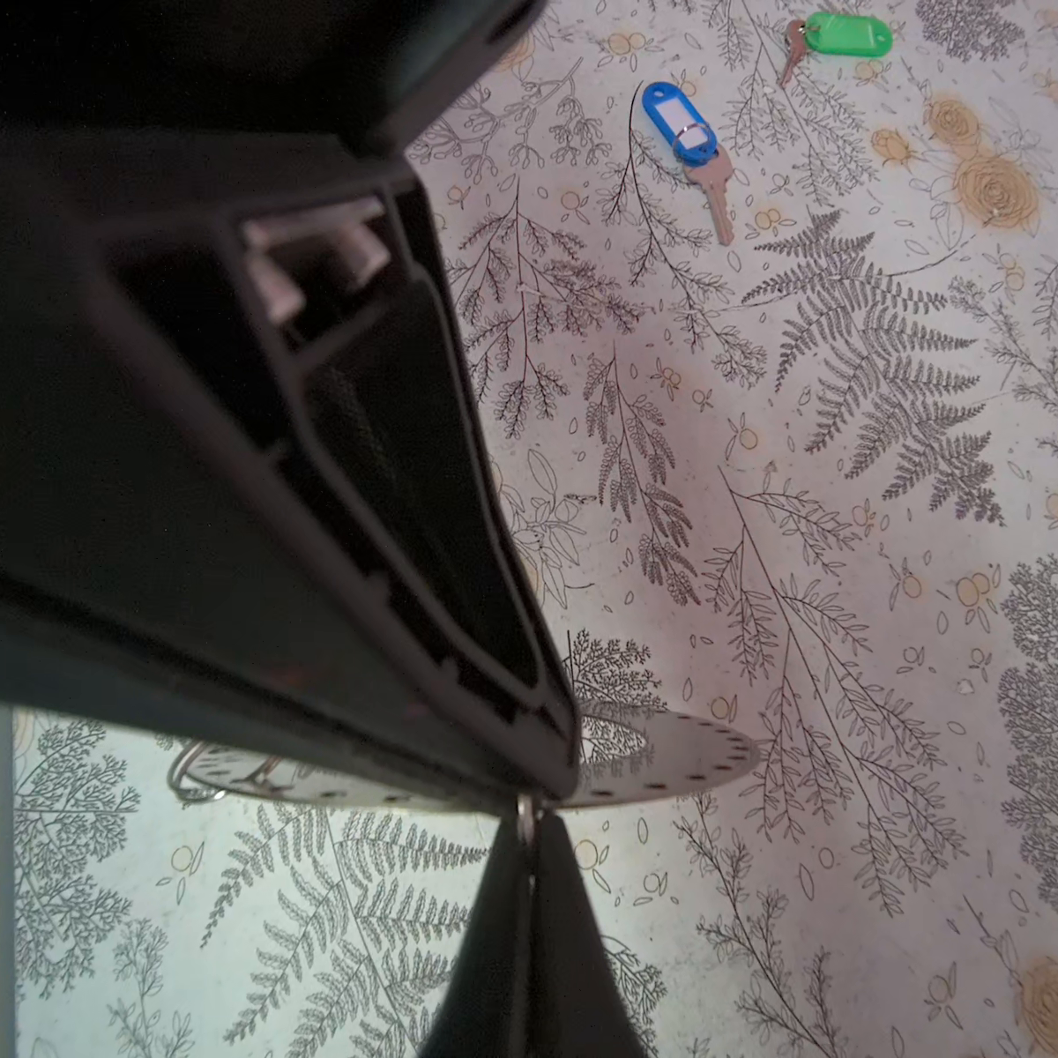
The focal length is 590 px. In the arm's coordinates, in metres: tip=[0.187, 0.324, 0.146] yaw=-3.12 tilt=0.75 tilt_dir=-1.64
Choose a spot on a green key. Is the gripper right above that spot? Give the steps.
Green key: pixel (838, 34)
Where the gripper would land: (497, 765)
Error right in the image ≈ 0.176 m
Error up in the image ≈ 0.337 m
Image right, in the arm's axes = (cos(yaw), sin(yaw)) = (cos(-3.12), sin(-3.12)) = (-1.000, -0.022)
Image up, in the arm's axes = (-sin(yaw), cos(yaw)) = (0.022, -1.000)
Move = error right × image right + error up × image up = 0.176 × (-1.000, -0.022) + 0.337 × (0.022, -1.000) = (-0.169, -0.341) m
Goal = tip + move = (0.187, 0.324) + (-0.169, -0.341) = (0.018, -0.017) m
Distance to move = √((-0.169)² + (-0.341)²) = 0.381 m
Lined up (within 0.02 m)? 0.381 ≥ 0.02, so no
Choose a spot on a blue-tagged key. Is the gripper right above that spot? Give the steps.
Blue-tagged key: pixel (686, 130)
Where the gripper would land: (497, 765)
Error right in the image ≈ 0.089 m
Error up in the image ≈ 0.273 m
Image right, in the arm's axes = (cos(yaw), sin(yaw)) = (cos(-3.12), sin(-3.12)) = (-1.000, -0.022)
Image up, in the arm's axes = (-sin(yaw), cos(yaw)) = (0.022, -1.000)
Move = error right × image right + error up × image up = 0.089 × (-1.000, -0.022) + 0.273 × (0.022, -1.000) = (-0.083, -0.275) m
Goal = tip + move = (0.187, 0.324) + (-0.083, -0.275) = (0.104, 0.049) m
Distance to move = √((-0.083)² + (-0.275)²) = 0.287 m
Lined up (within 0.02 m)? 0.287 ≥ 0.02, so no
